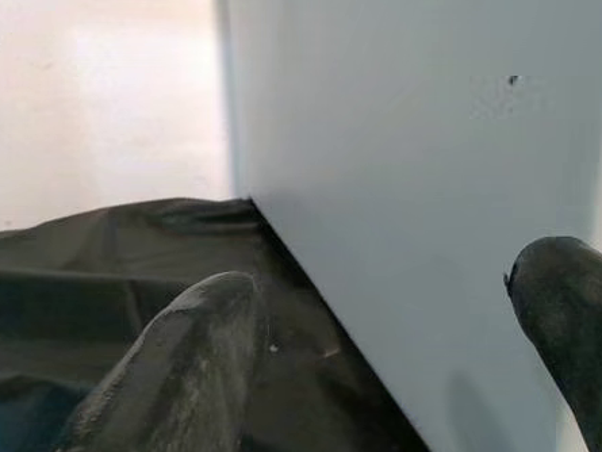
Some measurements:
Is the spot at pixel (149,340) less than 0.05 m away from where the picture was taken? no
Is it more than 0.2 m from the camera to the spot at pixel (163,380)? no
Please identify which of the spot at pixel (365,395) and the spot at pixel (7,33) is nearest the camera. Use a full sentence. Between the spot at pixel (365,395) and the spot at pixel (7,33), the lens is nearest to the spot at pixel (365,395).
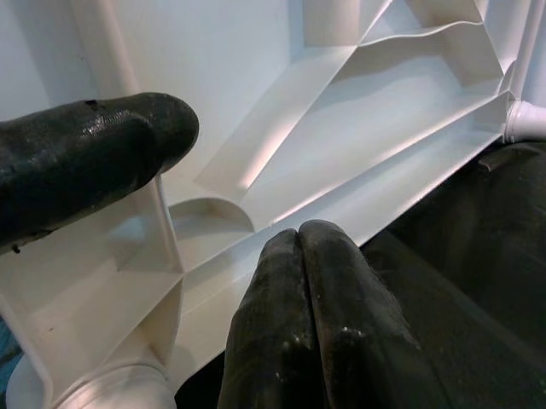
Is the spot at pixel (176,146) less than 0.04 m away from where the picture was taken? no
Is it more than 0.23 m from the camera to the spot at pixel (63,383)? no
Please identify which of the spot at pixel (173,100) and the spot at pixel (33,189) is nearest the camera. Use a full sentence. Between the spot at pixel (173,100) and the spot at pixel (33,189), the lens is nearest to the spot at pixel (33,189).
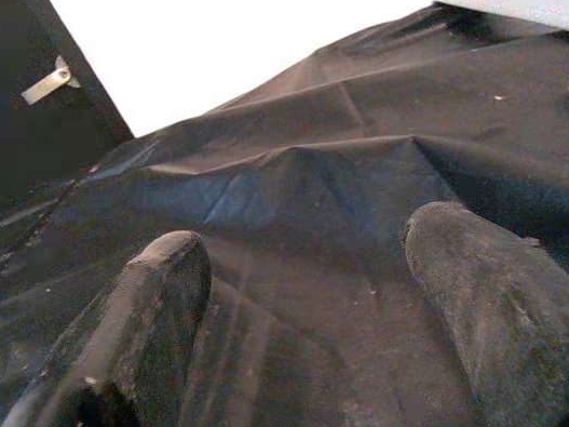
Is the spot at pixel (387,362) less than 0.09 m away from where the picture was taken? no
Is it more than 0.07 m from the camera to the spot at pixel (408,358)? yes
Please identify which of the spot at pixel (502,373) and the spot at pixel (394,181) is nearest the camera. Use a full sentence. Between the spot at pixel (502,373) and the spot at pixel (394,181), the lens is nearest to the spot at pixel (502,373).
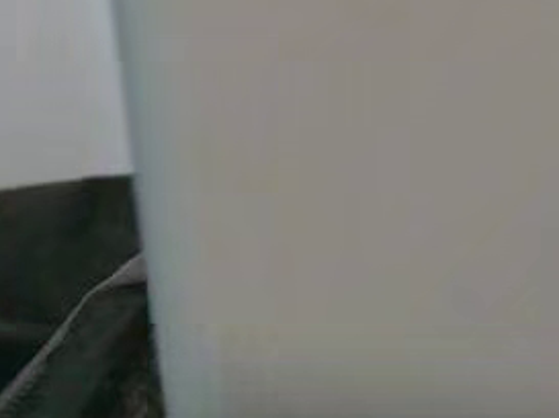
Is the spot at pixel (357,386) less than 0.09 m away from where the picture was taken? yes
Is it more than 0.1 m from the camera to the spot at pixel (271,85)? no
